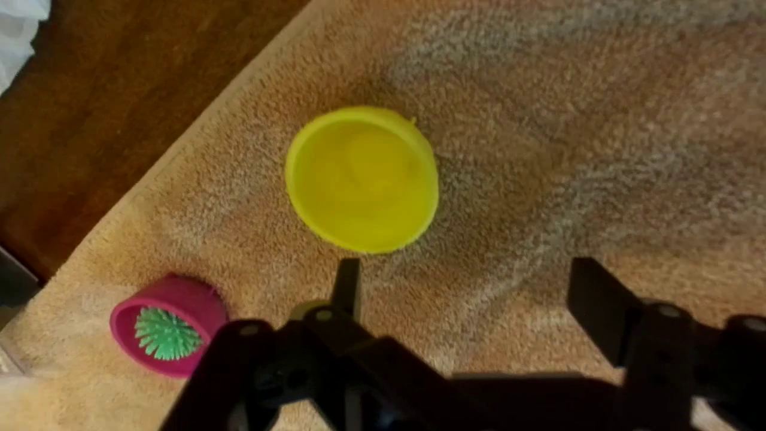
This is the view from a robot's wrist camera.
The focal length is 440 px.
Q1. Which has more distance from the camera: the round yellow plastic cup or the spiky green ball?
A1. the spiky green ball

Q2. Give your best guess for how wide the round yellow plastic cup is. Use centimeters.
A2. approximately 6.2 cm

Q3. What's the straight distance from the spiky green ball at x=171, y=340 over to the peach-orange terry towel at x=583, y=100 (centimeters)?
A3. approximately 23.5 cm

Q4. Estimate the camera's range to the peach-orange terry towel. Use centimeters.
A4. approximately 16.9 cm

